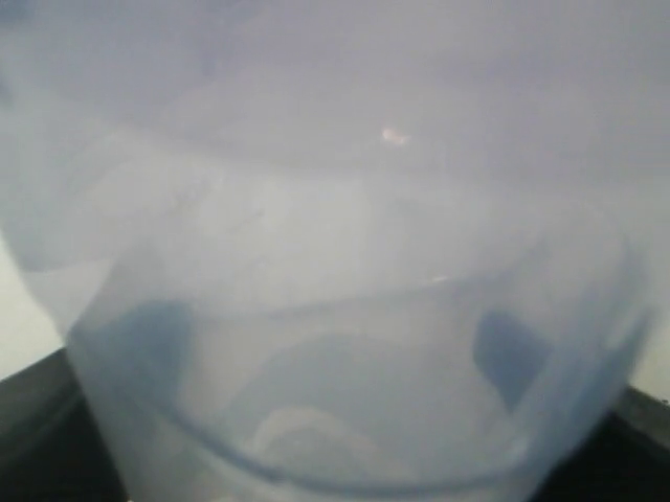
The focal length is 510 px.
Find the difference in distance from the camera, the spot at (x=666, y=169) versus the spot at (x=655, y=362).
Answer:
75 mm
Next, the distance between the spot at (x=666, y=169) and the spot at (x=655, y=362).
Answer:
118 mm
